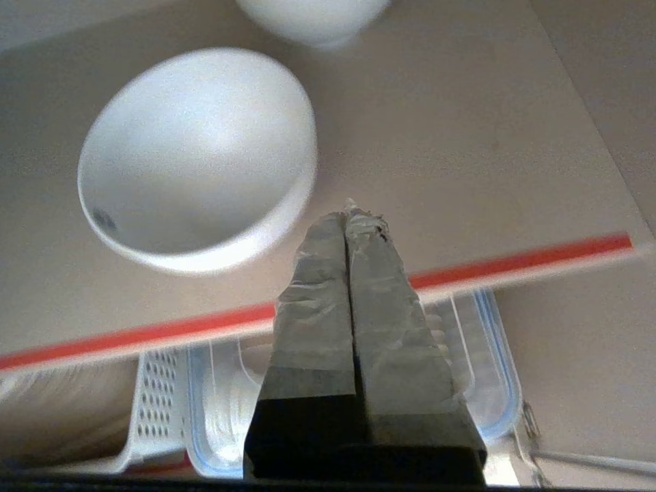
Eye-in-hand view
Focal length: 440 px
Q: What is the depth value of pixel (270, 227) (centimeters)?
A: approximately 21.0cm
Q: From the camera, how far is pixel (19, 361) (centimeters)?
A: approximately 25.0cm
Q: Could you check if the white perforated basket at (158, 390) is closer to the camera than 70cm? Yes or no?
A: yes
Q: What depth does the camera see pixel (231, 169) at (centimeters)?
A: approximately 26.3cm
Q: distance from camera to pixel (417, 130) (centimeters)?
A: approximately 27.4cm
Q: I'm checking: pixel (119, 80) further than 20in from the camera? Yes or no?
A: no
